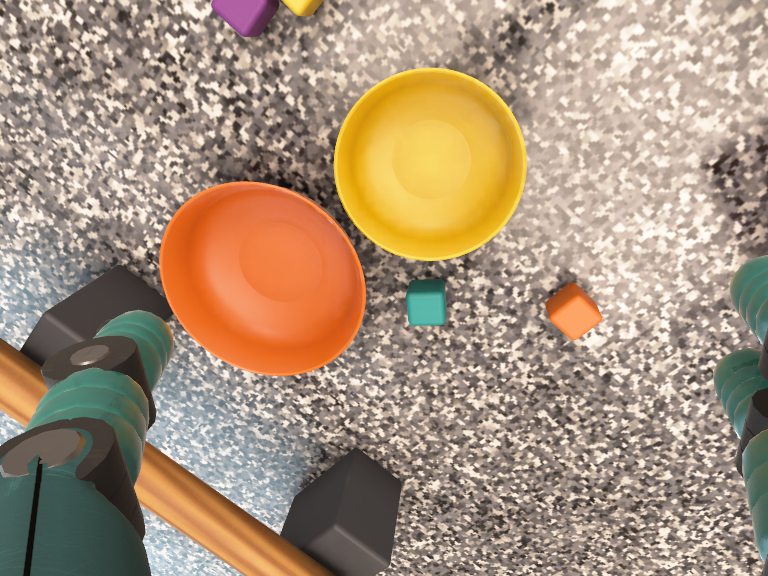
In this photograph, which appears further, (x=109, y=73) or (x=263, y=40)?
(x=109, y=73)

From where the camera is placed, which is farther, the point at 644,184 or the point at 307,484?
the point at 307,484

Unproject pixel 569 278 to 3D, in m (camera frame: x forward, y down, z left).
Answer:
(0.384, -0.007, -0.137)

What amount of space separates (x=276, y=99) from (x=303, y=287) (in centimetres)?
14.0

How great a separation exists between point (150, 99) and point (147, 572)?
0.374m

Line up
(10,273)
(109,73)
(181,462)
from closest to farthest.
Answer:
(109,73), (10,273), (181,462)

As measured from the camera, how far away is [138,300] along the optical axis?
418mm

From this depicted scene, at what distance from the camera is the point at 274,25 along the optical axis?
1.113ft

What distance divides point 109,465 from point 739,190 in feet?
1.282

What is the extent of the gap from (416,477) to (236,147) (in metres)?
0.331

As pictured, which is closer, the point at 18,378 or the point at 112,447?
the point at 112,447

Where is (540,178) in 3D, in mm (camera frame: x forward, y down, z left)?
(357, -75, -107)

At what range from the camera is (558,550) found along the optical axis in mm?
503

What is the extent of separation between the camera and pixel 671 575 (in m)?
0.496

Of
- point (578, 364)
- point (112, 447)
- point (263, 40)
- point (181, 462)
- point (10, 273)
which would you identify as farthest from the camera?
point (181, 462)

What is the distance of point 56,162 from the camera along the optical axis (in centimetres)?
40.3

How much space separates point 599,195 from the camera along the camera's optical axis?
1.168 feet

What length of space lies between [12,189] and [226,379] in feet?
0.758

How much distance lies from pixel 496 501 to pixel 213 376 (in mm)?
286

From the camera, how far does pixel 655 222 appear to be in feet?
1.176

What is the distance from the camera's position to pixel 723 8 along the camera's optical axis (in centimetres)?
30.1

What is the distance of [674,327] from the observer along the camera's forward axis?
0.389 m

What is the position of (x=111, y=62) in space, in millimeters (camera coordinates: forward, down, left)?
(365, -158, 190)
